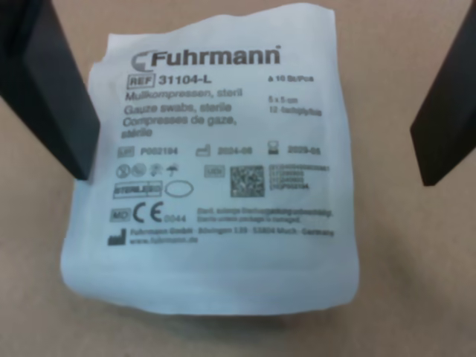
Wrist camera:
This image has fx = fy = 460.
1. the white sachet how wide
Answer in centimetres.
6.8
